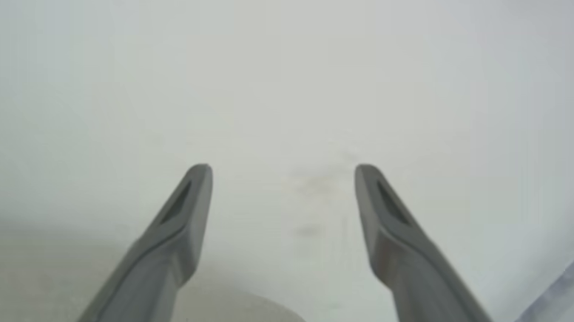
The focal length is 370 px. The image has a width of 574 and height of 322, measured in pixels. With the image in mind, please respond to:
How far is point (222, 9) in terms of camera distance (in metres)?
0.409

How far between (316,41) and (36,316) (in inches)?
15.61

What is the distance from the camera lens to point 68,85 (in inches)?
16.65

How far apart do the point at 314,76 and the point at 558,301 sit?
0.618 meters

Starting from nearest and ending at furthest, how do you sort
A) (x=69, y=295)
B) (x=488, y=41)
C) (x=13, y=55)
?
1. (x=69, y=295)
2. (x=13, y=55)
3. (x=488, y=41)

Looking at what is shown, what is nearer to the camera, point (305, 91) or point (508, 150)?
point (305, 91)

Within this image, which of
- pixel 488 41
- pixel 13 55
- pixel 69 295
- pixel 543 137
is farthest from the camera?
pixel 543 137

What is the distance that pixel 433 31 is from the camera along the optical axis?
44.9 centimetres

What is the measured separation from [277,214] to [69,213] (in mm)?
292

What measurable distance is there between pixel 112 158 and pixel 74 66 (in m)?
0.122

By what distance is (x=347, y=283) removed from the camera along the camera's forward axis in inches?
24.36

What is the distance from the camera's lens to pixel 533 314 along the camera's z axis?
688 mm

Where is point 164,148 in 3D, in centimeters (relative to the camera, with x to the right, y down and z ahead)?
(-16.3, -1.7, 47.4)

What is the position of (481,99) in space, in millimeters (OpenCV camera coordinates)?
(267, -85, 497)

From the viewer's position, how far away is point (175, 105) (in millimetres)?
451

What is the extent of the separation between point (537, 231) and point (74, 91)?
74.0cm

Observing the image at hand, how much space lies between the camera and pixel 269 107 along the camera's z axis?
46.7 cm

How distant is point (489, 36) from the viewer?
0.460 metres

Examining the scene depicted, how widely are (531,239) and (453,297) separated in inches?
27.11

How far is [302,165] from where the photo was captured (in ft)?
1.672

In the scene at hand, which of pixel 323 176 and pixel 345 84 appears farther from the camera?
pixel 323 176

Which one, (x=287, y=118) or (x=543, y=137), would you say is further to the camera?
(x=543, y=137)

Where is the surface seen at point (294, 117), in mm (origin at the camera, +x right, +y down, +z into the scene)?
(9, -58, 476)
